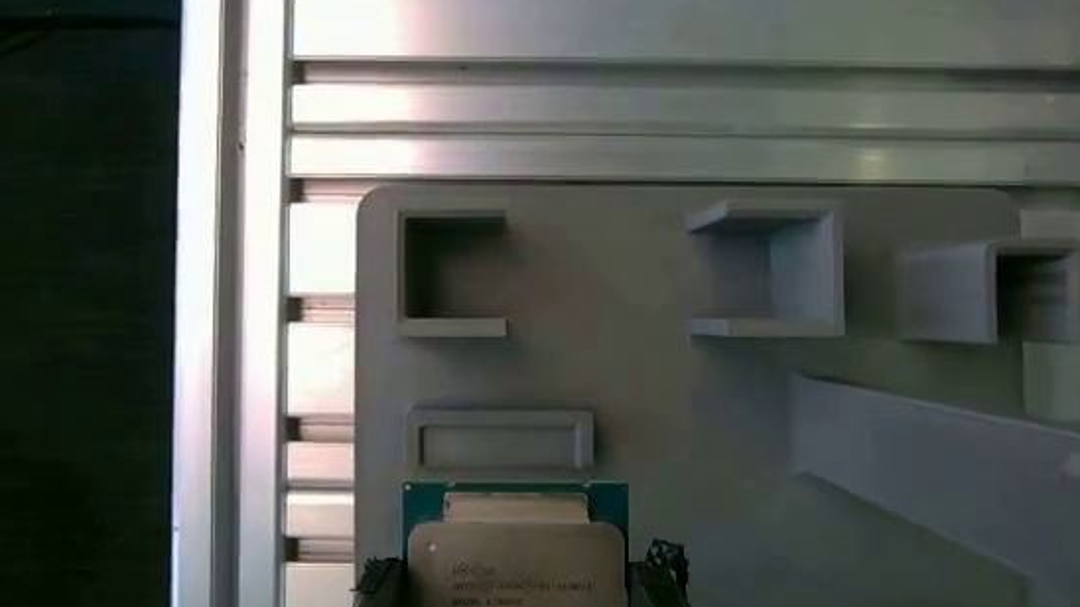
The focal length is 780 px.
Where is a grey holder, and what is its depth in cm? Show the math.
Position in the image: (990, 290)
Edges: (994, 239), (994, 341)
Apparent span = 341 - 239 = 102 px
True span ≈ 2.8 cm
Distance from the camera = focal length · true span / apparent span = 780 · 2.8 / 102 = 21.4 cm
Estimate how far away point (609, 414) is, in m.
0.253
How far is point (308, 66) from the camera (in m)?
0.267
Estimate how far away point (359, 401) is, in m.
0.253
